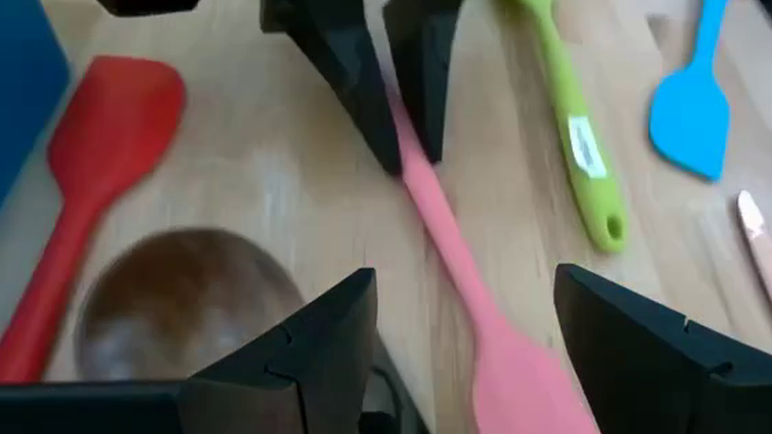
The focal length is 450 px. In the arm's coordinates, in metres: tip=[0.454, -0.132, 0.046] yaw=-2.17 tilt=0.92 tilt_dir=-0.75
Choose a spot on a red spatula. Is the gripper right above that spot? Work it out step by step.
Red spatula: at (96, 177)
Going straight down, the gripper lands at: (424, 333)
Error right in the picture ≈ -0.117 m
Error up in the picture ≈ 0.047 m
Picture right, in the arm's axes = (cos(yaw), sin(yaw)) = (cos(-2.17), sin(-2.17)) = (-0.564, -0.826)
Picture up, in the arm's axes = (-sin(yaw), cos(yaw)) = (0.826, -0.564)
Move = error right × picture right + error up × picture up = -0.117 × (-0.564, -0.826) + 0.047 × (0.826, -0.564) = (0.105, 0.070) m
New position = tip + move = (0.454, -0.132) + (0.105, 0.070) = (0.559, -0.062) m
Distance to move = √(0.105² + 0.070²) = 0.126 m
Lined up (within 0.02 m)? 0.126 ≥ 0.02, so no
